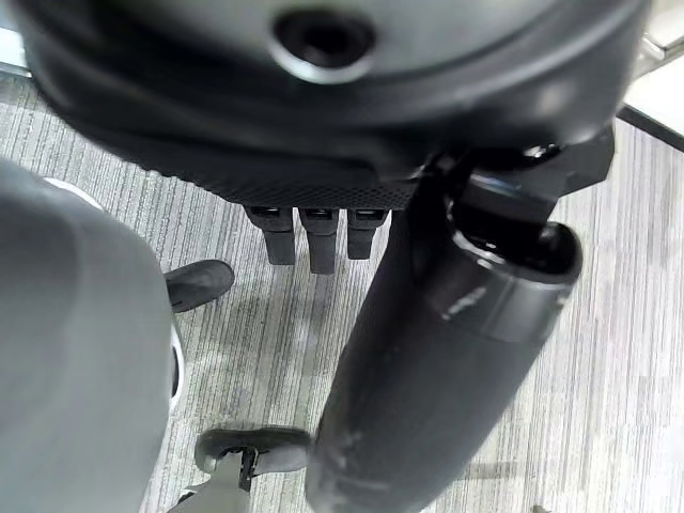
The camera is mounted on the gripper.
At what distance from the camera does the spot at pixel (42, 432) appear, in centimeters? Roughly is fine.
14 centimeters

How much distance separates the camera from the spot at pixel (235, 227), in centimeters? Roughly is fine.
55 centimeters

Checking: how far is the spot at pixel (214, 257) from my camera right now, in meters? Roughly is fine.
0.54 meters

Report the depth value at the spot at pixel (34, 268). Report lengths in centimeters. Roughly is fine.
14 centimeters

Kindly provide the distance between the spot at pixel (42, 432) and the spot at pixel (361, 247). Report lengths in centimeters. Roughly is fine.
17 centimeters

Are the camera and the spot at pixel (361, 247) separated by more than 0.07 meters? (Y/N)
Y

